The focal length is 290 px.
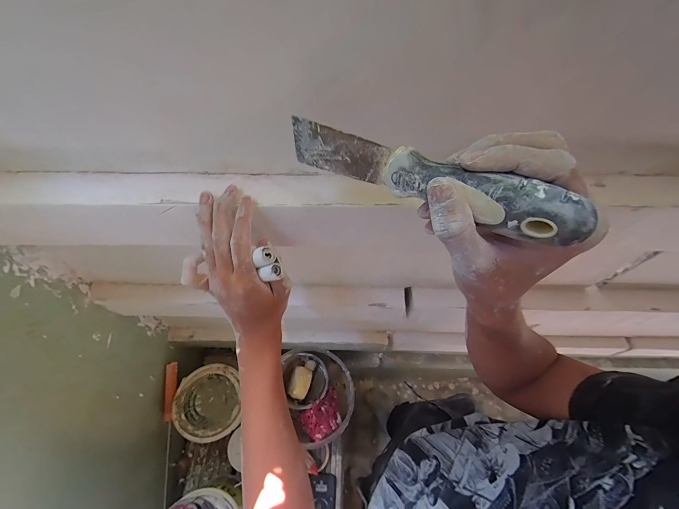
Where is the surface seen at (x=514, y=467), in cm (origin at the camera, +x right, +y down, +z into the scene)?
(17.8, 21.7, 29.5)

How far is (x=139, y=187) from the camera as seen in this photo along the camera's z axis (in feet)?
0.959

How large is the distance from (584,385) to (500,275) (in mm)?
223

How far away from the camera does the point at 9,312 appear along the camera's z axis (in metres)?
0.408

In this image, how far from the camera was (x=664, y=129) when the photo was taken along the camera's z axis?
224 millimetres

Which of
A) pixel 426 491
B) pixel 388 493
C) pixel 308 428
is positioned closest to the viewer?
pixel 426 491

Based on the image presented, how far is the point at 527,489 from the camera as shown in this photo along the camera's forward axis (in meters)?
0.261

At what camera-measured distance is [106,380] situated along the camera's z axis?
1.885 ft

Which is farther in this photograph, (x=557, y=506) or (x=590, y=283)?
(x=590, y=283)

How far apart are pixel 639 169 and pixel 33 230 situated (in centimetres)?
63.3

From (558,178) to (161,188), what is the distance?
0.325 metres

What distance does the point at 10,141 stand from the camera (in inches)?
10.93

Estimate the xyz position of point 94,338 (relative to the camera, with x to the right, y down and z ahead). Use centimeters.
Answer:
(-46.3, 15.9, 54.8)

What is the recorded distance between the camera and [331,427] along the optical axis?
2.577 feet

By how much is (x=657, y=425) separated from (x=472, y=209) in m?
0.237

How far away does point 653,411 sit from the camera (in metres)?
0.231

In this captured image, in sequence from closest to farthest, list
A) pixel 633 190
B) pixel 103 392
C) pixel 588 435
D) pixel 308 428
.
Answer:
1. pixel 588 435
2. pixel 633 190
3. pixel 103 392
4. pixel 308 428

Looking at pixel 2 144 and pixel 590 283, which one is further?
pixel 590 283

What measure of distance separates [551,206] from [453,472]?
0.372m

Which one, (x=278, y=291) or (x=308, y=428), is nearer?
(x=278, y=291)

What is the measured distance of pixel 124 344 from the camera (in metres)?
0.617

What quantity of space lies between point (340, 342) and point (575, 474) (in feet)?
1.851

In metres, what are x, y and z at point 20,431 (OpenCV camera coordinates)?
(-0.478, 0.266, 0.435)
